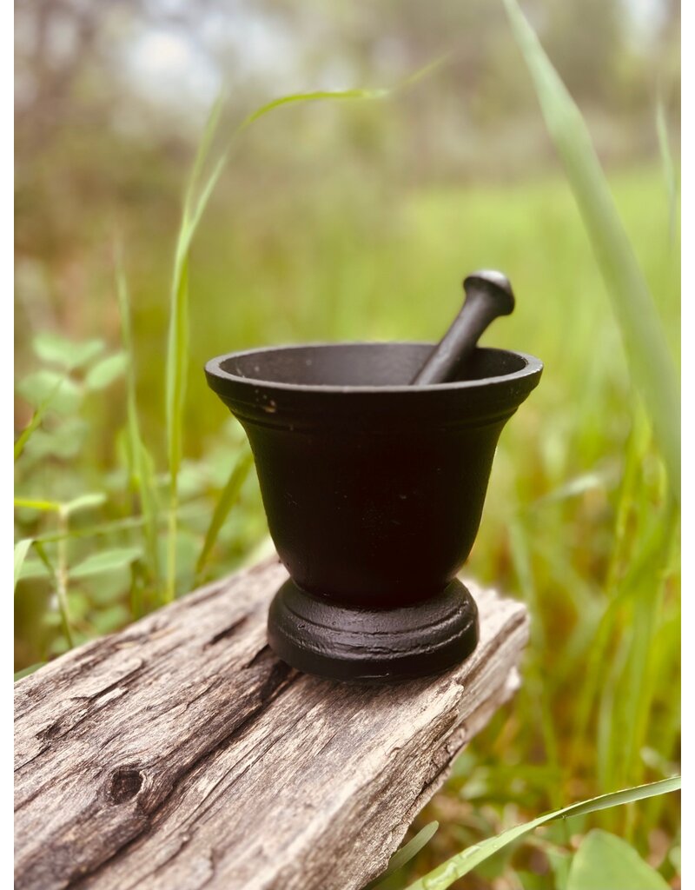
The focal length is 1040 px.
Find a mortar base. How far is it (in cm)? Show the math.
Pixel: (373, 635)
Opposite edges: (268, 635), (478, 635)
Apparent span = 478 − 268 = 210 px
Actual span ≈ 6.3 cm
Depth = focal length × actual span ÷ apparent span = 1040 × 6.3 ÷ 210 = 31.2 cm
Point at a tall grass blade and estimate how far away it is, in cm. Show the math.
Pixel: (182, 293)
Opposite edges: (168, 599), (264, 104)
Apparent span = √((264 − 168)² + (599 − 104)²) = 504 px
Actual span ≈ 17.0 cm
Depth = focal length × actual span ÷ apparent span = 1040 × 17.0 ÷ 504 = 35.1 cm
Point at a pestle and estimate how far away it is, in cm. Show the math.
Pixel: (467, 326)
Opposite edges: (426, 385), (503, 275)
Apparent span = √((503 − 426)² + (385 − 275)²) = 134 px
Actual span ≈ 4.4 cm
Depth = focal length × actual span ÷ apparent span = 1040 × 4.4 ÷ 134 = 34.1 cm
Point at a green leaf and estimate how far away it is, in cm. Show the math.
Pixel: (225, 505)
Opposite edges: (195, 573), (249, 449)
Apparent span = √((249 − 195)² + (573 − 449)²) = 135 px
Actual span ≈ 4.7 cm
Depth = focal length × actual span ÷ apparent span = 1040 × 4.7 ÷ 135 = 36.2 cm
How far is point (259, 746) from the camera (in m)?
0.294
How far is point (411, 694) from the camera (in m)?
0.313
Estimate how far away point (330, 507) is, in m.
0.300
